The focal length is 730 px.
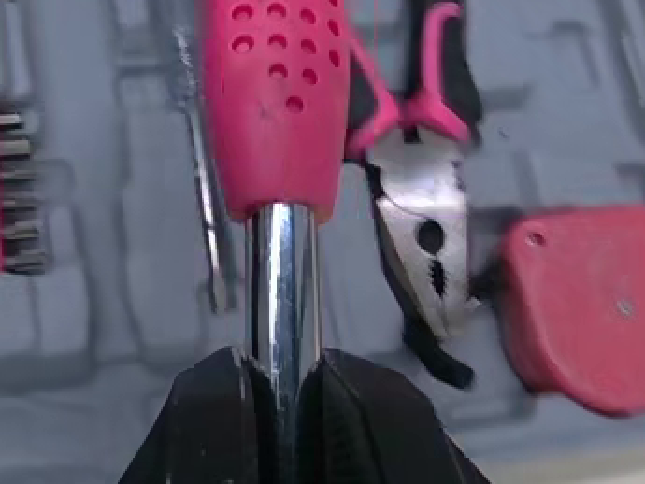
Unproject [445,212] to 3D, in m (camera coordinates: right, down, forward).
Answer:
(0.033, -0.007, 0.206)

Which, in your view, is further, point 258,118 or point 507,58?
point 507,58

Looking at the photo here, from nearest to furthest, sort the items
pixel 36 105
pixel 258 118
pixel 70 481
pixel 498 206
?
1. pixel 258 118
2. pixel 70 481
3. pixel 36 105
4. pixel 498 206

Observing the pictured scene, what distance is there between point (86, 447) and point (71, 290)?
0.04 m

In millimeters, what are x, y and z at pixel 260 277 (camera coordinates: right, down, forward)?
(-9, 5, 102)

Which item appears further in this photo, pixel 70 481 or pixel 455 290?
pixel 455 290

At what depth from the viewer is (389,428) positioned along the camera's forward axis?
0.07m

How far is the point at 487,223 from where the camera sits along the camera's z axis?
0.696 feet

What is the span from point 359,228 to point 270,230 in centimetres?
9.8

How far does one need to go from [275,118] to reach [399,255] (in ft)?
0.34

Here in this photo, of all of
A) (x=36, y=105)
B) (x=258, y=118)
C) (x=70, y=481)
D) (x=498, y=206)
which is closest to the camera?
(x=258, y=118)

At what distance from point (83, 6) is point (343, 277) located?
10.4cm

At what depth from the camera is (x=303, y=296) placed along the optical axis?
0.10 m

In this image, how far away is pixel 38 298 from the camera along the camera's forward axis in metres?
0.17

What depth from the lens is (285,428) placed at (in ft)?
0.30

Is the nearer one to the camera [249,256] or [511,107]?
[249,256]

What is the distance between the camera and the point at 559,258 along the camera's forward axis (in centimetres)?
20.7

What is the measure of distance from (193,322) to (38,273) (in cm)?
4.1

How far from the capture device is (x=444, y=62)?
0.22 metres

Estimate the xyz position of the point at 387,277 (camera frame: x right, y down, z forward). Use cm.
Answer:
(1.7, 1.0, 19.9)

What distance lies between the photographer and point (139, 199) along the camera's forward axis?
0.18 meters

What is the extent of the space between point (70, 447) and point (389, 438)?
121 mm

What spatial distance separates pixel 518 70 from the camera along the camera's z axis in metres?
0.23
